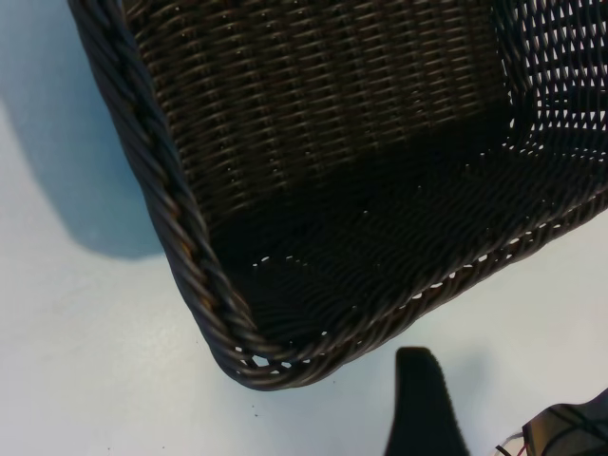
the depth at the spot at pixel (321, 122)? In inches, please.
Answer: 7.5 inches
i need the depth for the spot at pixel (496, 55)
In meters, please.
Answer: 0.222 meters
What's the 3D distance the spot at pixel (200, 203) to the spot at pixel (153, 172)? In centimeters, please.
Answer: 4.6 centimeters
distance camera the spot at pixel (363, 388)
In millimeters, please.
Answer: 233 millimeters
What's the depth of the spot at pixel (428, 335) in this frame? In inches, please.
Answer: 9.6 inches
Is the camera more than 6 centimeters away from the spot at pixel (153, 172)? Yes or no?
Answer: yes
